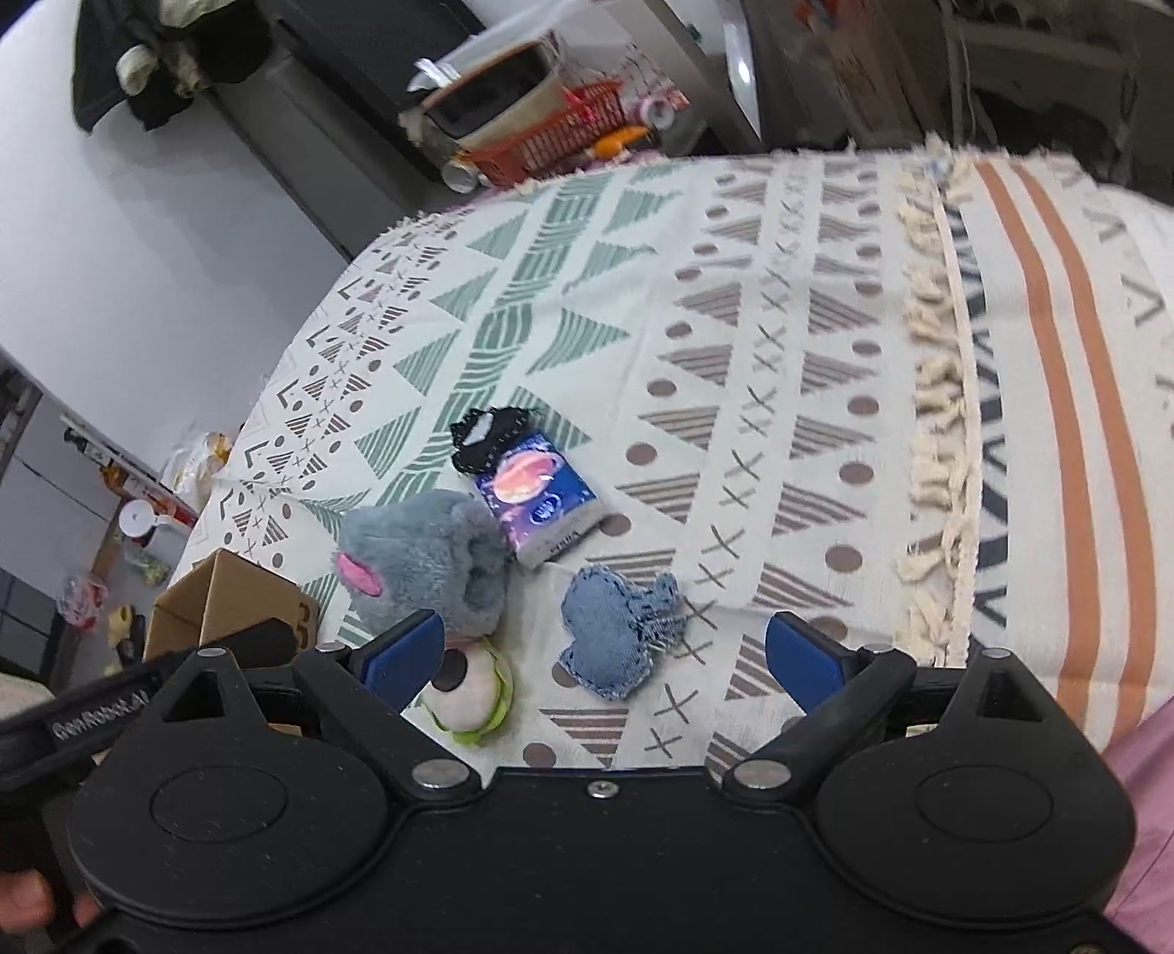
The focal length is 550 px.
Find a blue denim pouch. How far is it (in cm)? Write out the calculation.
Position in the image: (617, 621)
Edges: (615, 699), (626, 579)
Apparent size = √((626 - 615)² + (699 - 579)²) = 121 px
Physical size ≈ 5.7 cm
Distance from the camera = focal length · physical size / apparent size = 550 · 5.7 / 121 = 25.9 cm
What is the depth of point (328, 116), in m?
0.61
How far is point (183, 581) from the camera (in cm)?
33.2
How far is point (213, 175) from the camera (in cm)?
109.3
